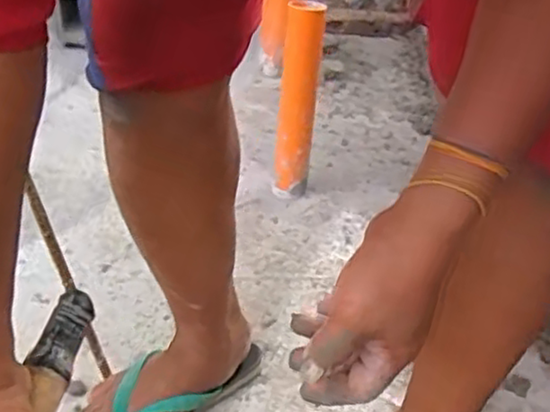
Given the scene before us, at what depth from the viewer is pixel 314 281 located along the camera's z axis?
98.5 cm

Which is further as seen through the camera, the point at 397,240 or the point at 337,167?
the point at 337,167

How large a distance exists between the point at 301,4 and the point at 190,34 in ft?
1.845

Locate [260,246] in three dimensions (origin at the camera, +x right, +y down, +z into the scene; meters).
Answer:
(-0.022, 0.060, 1.041)

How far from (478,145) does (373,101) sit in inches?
46.04

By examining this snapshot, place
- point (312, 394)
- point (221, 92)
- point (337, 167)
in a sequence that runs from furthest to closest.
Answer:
1. point (337, 167)
2. point (221, 92)
3. point (312, 394)

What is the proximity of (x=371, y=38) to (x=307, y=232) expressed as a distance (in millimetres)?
870

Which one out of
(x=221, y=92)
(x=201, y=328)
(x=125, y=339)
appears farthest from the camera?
(x=125, y=339)

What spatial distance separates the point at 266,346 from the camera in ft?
2.845

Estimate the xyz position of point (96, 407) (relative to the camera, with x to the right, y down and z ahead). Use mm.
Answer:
(-188, 213, 737)

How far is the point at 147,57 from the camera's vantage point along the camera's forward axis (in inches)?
19.80

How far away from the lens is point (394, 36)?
5.998 feet

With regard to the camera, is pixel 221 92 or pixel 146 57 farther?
pixel 221 92

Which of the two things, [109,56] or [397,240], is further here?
[109,56]

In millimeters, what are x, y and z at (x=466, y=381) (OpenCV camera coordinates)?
(161, 147, 582)

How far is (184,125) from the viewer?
1.859 ft

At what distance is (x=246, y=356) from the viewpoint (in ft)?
2.735

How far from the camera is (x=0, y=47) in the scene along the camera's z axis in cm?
36.7

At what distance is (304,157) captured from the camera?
1127mm

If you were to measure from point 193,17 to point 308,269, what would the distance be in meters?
0.563

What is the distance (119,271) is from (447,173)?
665 mm

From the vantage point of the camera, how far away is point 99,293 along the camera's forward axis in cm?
94.7

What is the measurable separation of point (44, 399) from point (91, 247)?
581 millimetres
